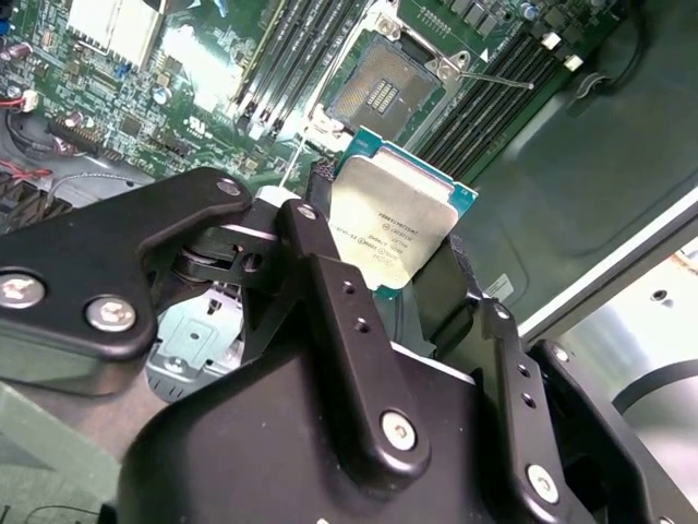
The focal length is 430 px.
depth of the point at [454, 378]	0.10 m
the cpu seen at [393, 224] observed depth	0.15 m
farther from viewpoint the point at [254, 92] vs the point at [266, 298]	The point at [254, 92]
the point at [314, 233] observed depth	0.11 m
the point at [687, 226]/the point at [398, 414] farther from lens	The point at [687, 226]
the point at [454, 39] z-depth	0.26 m
spatial distance the point at [687, 226] to the cpu seen at [393, 224]	0.11 m
